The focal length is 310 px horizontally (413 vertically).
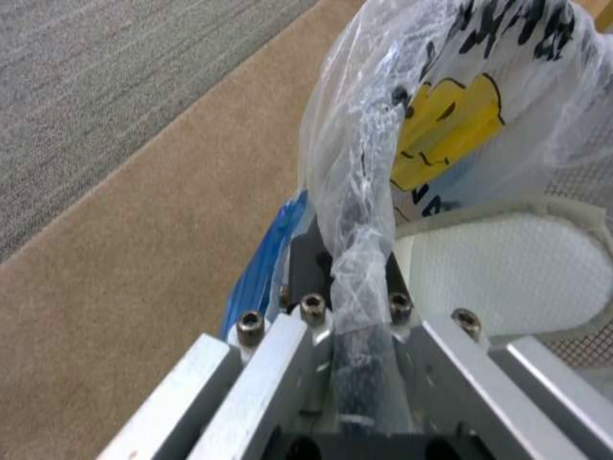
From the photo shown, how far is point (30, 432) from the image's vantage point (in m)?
0.331

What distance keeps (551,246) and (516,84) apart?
0.252 feet

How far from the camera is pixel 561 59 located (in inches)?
5.34

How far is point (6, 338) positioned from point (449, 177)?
1.593 ft

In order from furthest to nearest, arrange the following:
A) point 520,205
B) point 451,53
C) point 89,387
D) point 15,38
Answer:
1. point 15,38
2. point 89,387
3. point 520,205
4. point 451,53

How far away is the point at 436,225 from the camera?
0.671ft

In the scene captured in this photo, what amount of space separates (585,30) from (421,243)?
11.4 cm

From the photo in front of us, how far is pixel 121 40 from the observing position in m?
0.590

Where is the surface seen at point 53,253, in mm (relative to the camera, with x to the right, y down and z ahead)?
(-339, 22, 407)

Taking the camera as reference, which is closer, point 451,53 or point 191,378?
point 191,378

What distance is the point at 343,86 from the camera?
124 mm

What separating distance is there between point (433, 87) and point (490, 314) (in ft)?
0.379

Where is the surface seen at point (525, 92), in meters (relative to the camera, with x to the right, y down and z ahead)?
(0.105, -0.050, 0.149)

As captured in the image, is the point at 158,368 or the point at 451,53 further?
the point at 158,368

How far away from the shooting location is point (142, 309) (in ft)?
1.349

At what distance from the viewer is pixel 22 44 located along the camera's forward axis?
523mm

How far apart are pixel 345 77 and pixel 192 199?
423mm

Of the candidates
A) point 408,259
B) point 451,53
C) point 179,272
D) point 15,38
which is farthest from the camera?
point 15,38

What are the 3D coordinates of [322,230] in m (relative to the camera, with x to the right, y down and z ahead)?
(0.006, 0.000, 0.120)

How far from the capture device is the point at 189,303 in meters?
0.432

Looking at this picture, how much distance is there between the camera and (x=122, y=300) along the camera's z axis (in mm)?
409

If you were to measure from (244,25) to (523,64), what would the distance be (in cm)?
68.9
